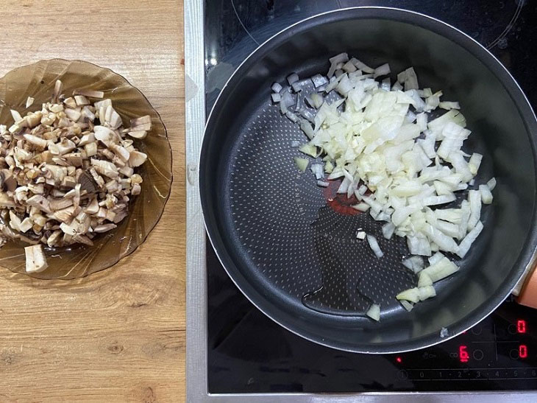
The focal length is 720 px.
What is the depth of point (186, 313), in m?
0.60
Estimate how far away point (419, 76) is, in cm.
62.9
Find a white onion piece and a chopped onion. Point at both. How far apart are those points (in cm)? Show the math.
White onion piece: at (474, 208), depth ~ 60.9 cm
Chopped onion: at (469, 239), depth ~ 60.8 cm
Gap across the image ~ 2.7 cm
Depth gap = 60.9 - 60.8 = 0.1 cm
Distance = sqrt(gap across the image**2 + depth gap**2) = sqrt(2.7**2 + 0.1**2) = 2.7 cm
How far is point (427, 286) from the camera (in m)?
0.60
